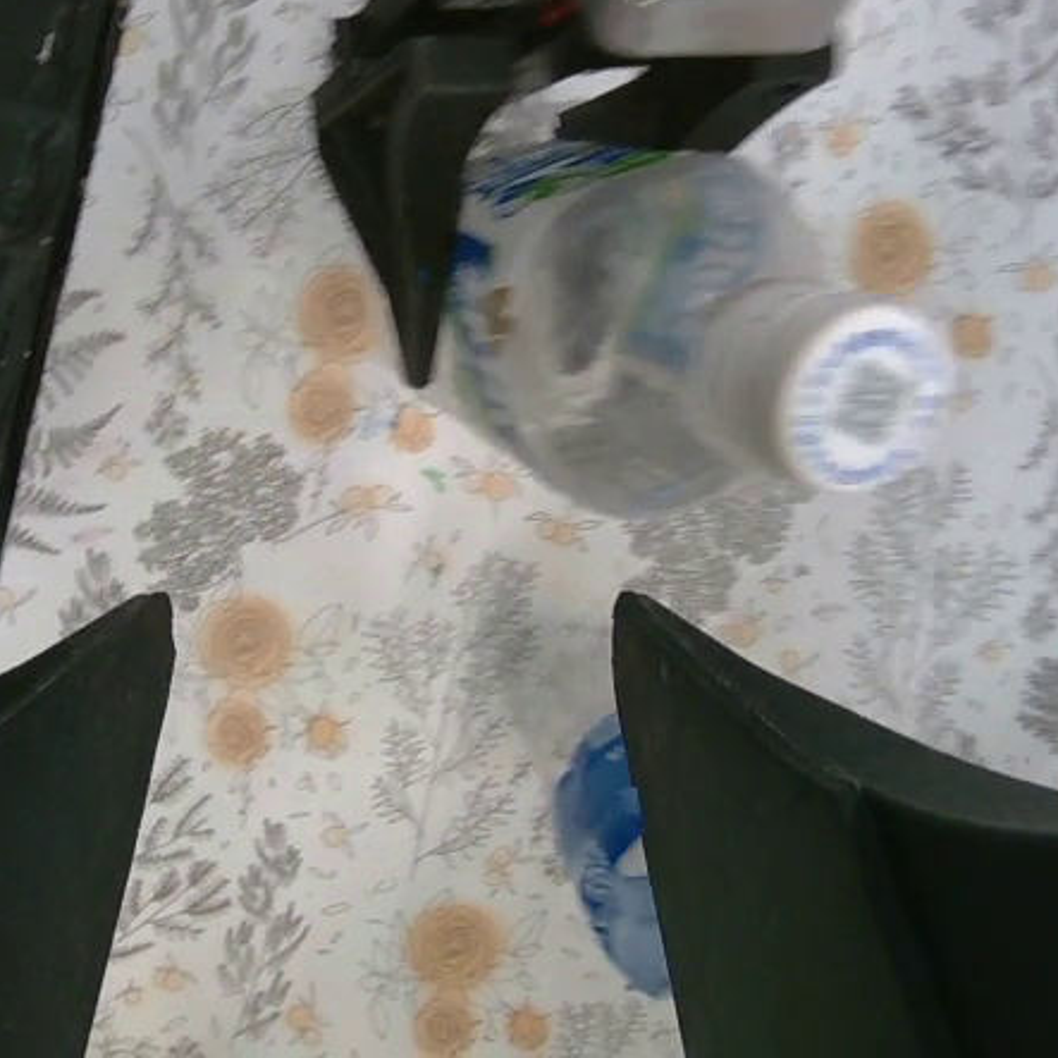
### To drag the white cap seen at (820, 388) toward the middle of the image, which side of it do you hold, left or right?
left

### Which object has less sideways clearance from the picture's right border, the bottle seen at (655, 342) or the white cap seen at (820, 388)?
the white cap

